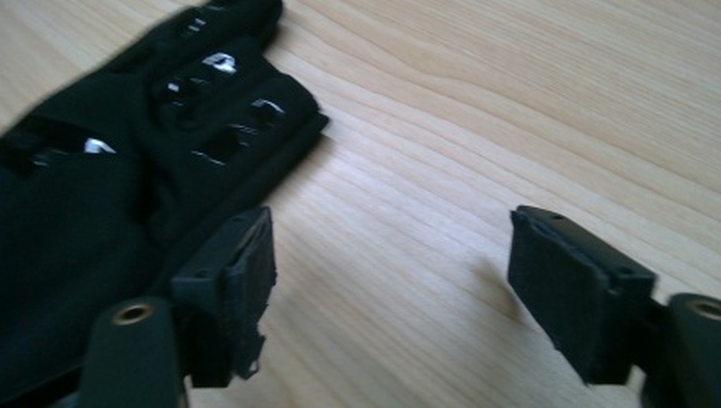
<question>Depth of the spot at pixel [548, 198] from the viewer (inches)? No need to be exact.</question>
<answer>5</answer>
<question>Depth of the spot at pixel [24, 43] from the viewer (inches)? No need to be exact.</question>
<answer>7</answer>
<question>Depth of the spot at pixel [116, 199] from the viewer (inches)? No need to be exact.</question>
<answer>5</answer>
<question>Depth of the spot at pixel [614, 118] from the viewer (inches)? No need to be exact.</question>
<answer>6</answer>
<question>Depth of the spot at pixel [94, 238] from the viewer (inches)? No need to be exact.</question>
<answer>5</answer>
<question>Depth of the spot at pixel [670, 104] from the viewer (inches)? No need to be exact.</question>
<answer>6</answer>
<question>Distance of the spot at pixel [548, 198] relative to the spot at pixel [116, 199] (inches)? No need to be exact.</question>
<answer>6</answer>
